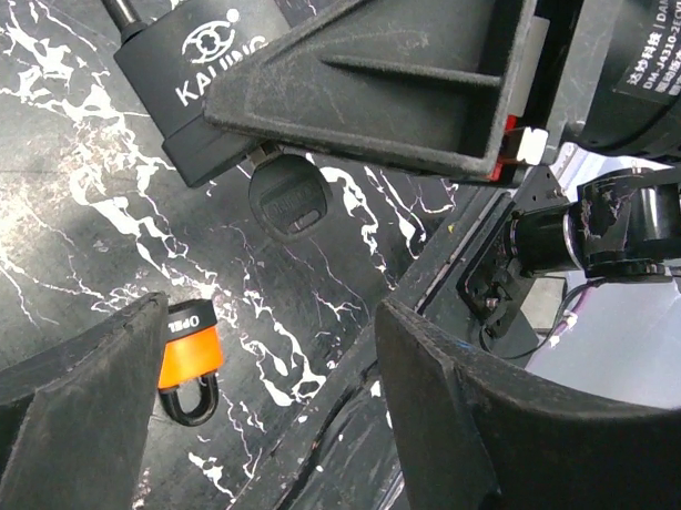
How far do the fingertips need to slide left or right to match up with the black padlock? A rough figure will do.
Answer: 26 mm to the left
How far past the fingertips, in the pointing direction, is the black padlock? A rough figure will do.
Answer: approx. 51 mm
